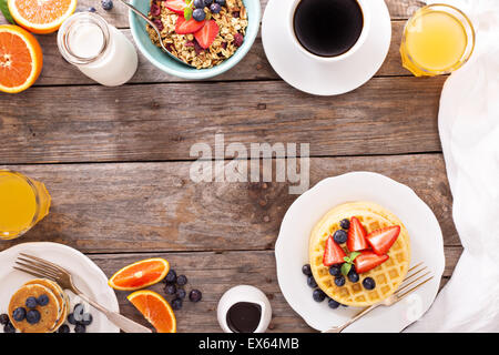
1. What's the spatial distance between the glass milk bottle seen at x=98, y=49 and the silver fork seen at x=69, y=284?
Approximately 27.9cm
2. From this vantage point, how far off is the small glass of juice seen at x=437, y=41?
Approximately 77.5cm
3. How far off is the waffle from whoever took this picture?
Approximately 77.6cm
